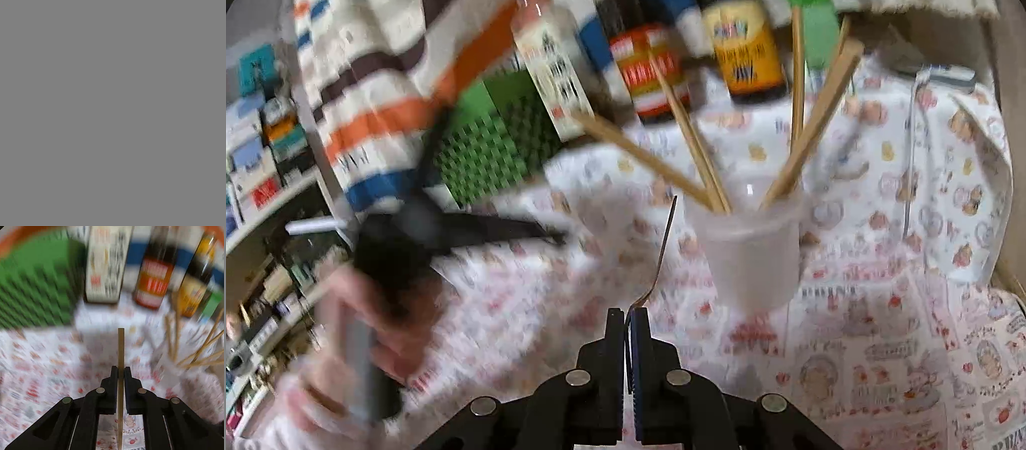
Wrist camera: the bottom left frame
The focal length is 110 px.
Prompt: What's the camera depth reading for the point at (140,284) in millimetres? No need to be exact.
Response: Maybe 191 millimetres.

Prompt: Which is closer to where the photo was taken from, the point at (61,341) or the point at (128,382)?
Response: The point at (128,382) sits closer.

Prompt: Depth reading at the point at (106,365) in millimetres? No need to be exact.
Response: Maybe 283 millimetres.

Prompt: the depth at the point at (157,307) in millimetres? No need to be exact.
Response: I'd say 211 millimetres.

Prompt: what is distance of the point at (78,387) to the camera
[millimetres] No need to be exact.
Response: Looks like 227 millimetres.

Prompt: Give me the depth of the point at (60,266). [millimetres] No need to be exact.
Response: About 92 millimetres.

